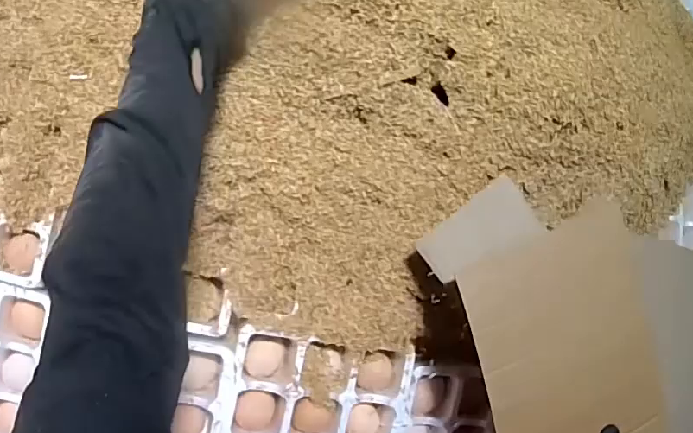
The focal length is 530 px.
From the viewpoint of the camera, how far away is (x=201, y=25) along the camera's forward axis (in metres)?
0.355

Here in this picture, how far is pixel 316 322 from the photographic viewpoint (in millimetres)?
521

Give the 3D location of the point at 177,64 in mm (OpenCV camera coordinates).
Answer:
(-114, -105, 342)

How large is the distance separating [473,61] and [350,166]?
0.526ft

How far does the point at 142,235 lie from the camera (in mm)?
295

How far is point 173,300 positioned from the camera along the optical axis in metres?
0.294

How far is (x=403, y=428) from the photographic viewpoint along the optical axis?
0.539 meters

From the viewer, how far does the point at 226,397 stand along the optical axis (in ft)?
1.626

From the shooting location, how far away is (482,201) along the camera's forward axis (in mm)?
481

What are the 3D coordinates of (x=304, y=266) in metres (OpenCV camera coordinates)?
(-0.041, 0.049, 0.520)

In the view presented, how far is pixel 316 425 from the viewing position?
21.01 inches

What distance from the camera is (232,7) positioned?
0.406 m

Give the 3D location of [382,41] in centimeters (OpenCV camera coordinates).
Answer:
(4.1, -16.6, 49.6)
